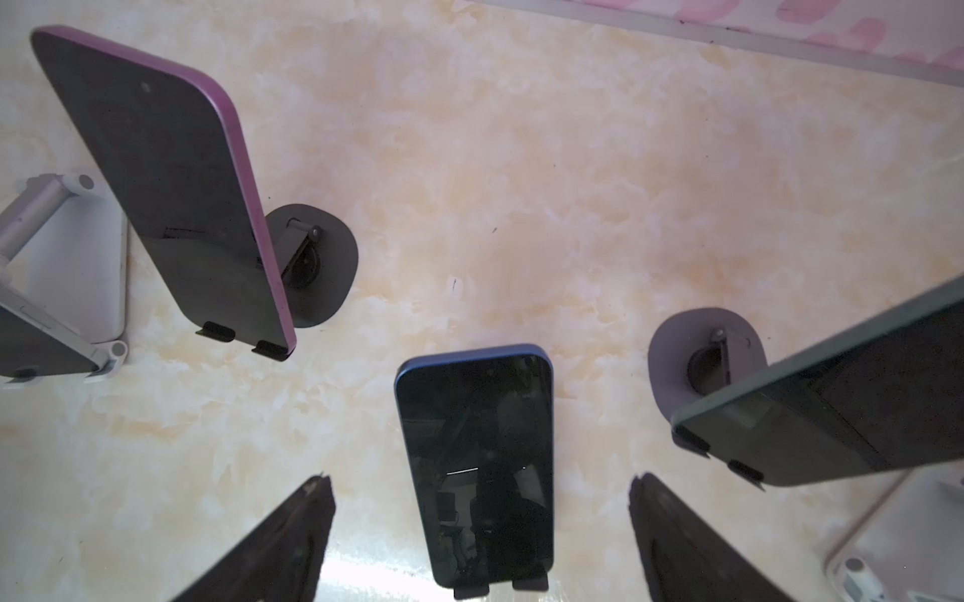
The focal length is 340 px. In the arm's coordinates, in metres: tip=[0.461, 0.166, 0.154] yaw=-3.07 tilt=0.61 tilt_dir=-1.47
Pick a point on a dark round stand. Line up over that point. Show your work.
Dark round stand: pixel (316, 247)
Where the gripper would land: (477, 436)
Error right in the picture ≈ -0.119 m
Error up in the picture ≈ 0.109 m
Picture right, in the arm's axes = (cos(yaw), sin(yaw)) = (cos(-3.07), sin(-3.07)) = (-0.997, -0.072)
Picture up, in the arm's axes = (-sin(yaw), cos(yaw)) = (0.072, -0.997)
Move = error right × picture right + error up × picture up = -0.119 × (-0.997, -0.072) + 0.109 × (0.072, -0.997) = (0.126, -0.100) m
New position = tip + move = (0.461, 0.166) + (0.126, -0.100) = (0.587, 0.066) m
Distance to move = √(0.126² + (-0.100)²) = 0.161 m
Lined up to begin with (within 0.02 m)? 0.161 ≥ 0.02, so no
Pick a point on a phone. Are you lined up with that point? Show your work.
Phone: pixel (473, 400)
Where the gripper would land: (477, 436)
Error right in the picture ≈ -0.002 m
Error up in the picture ≈ 0.017 m
Picture right, in the arm's axes = (cos(yaw), sin(yaw)) = (cos(-3.07), sin(-3.07)) = (-0.997, -0.072)
Picture up, in the arm's axes = (-sin(yaw), cos(yaw)) = (0.072, -0.997)
Move = error right × picture right + error up × picture up = -0.002 × (-0.997, -0.072) + 0.017 × (0.072, -0.997) = (0.003, -0.017) m
New position = tip + move = (0.461, 0.166) + (0.003, -0.017) = (0.464, 0.149) m
Distance to move = √(0.003² + (-0.017)²) = 0.017 m
Lined up (within 0.02 m)? 0.017 < 0.02, so yes
